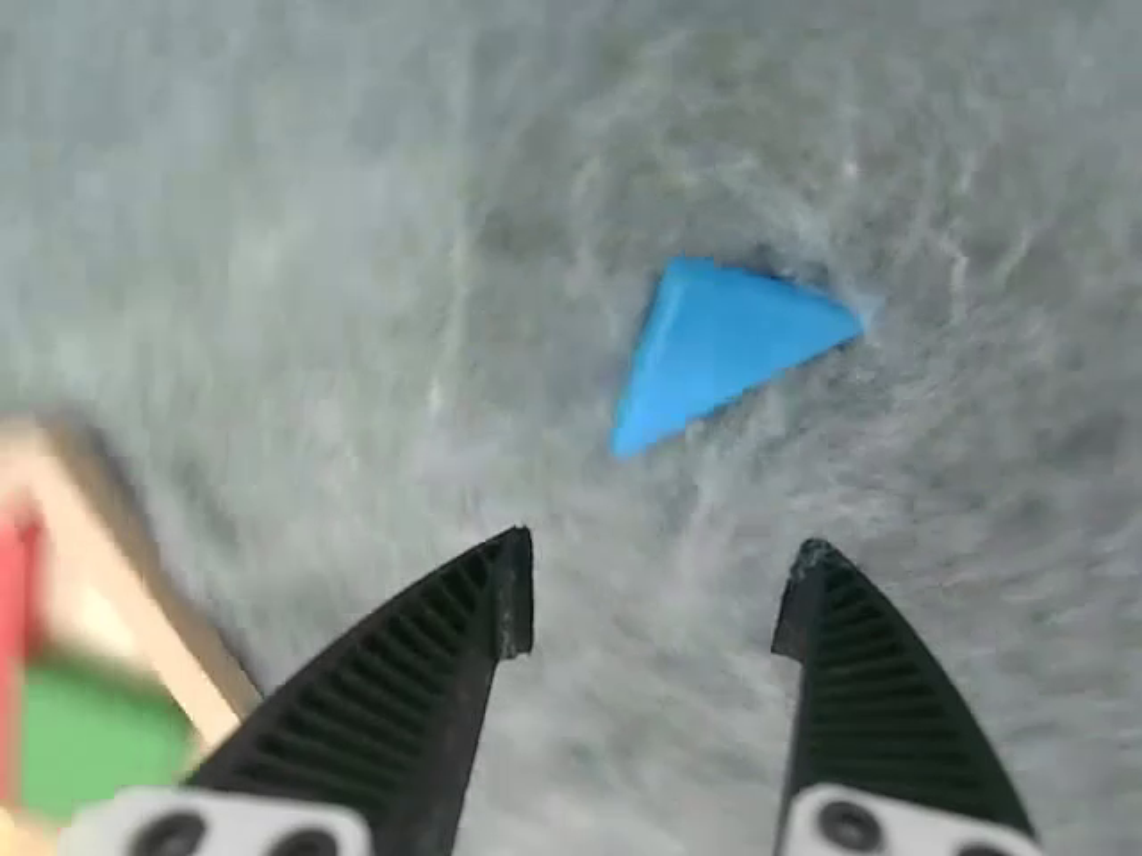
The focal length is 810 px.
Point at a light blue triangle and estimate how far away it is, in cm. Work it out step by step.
Pixel: (723, 348)
Edge pixels: (671, 259), (742, 391)
Apparent size = √((742 - 671)² + (391 - 259)²) = 150 px
True size ≈ 2.4 cm
Distance from the camera = focal length × true size / apparent size = 810 × 2.4 / 150 = 13.0 cm
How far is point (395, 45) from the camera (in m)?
0.130
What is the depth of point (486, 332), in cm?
14.4
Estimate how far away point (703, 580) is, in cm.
15.6
